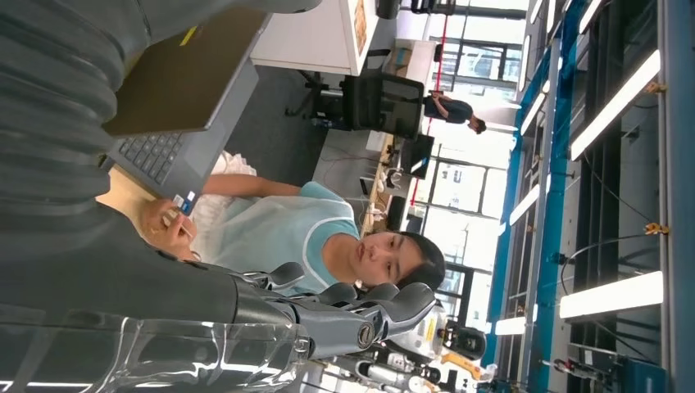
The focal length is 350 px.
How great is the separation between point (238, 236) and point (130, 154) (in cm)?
47.9

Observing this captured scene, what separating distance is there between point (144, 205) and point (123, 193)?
0.048 metres

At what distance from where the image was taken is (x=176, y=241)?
583mm

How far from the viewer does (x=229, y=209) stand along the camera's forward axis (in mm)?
1017

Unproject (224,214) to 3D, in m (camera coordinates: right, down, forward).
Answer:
(-0.347, 0.039, 1.009)

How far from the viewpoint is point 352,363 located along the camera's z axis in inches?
76.05

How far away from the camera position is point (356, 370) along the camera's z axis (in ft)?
6.333

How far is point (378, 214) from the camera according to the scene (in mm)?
2687

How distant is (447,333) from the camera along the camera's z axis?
189.3 cm

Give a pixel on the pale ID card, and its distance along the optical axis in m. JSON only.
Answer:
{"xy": [188, 227], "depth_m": 0.604}

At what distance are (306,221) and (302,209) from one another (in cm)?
4.2

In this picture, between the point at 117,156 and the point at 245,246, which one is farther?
the point at 245,246

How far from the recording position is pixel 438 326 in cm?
188.3

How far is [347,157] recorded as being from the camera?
3044mm

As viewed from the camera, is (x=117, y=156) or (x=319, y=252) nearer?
(x=117, y=156)

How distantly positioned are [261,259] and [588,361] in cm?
172.7

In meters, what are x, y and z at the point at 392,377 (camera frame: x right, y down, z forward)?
(0.252, 0.948, 1.891)
